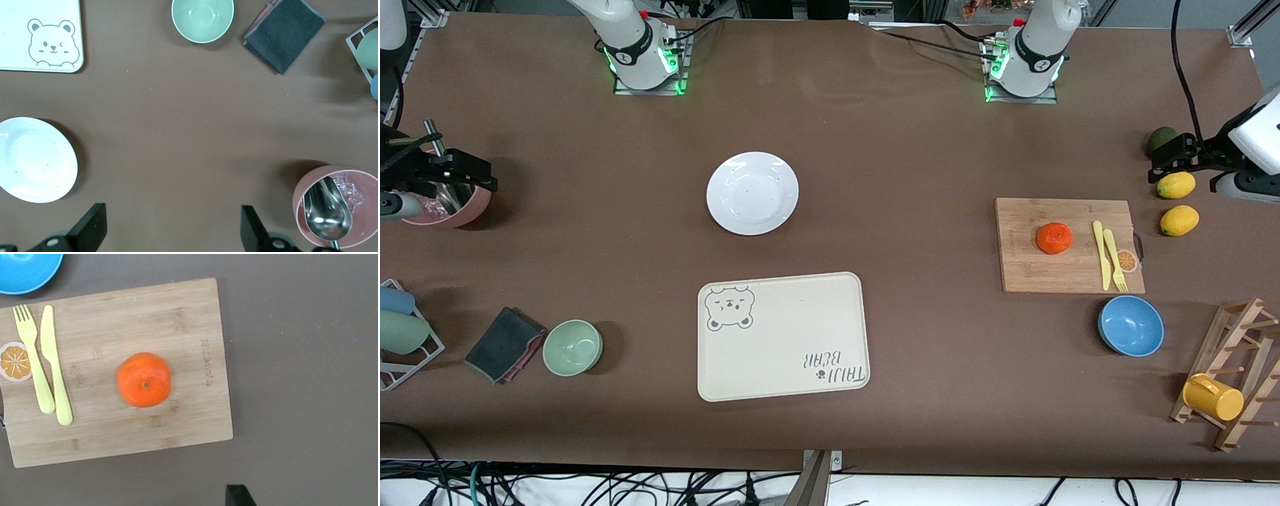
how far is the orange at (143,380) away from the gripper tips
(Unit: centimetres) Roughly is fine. about 33 cm
